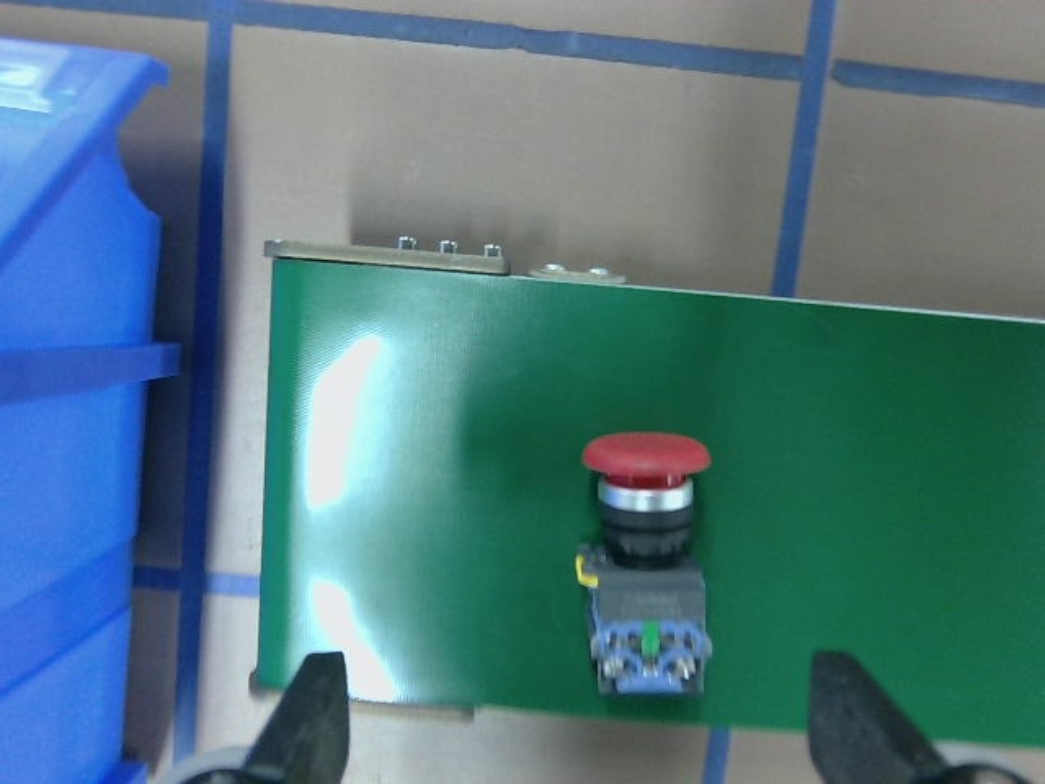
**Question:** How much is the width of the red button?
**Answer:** Roughly 0.7 inches

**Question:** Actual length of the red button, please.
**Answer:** Roughly 1.6 inches

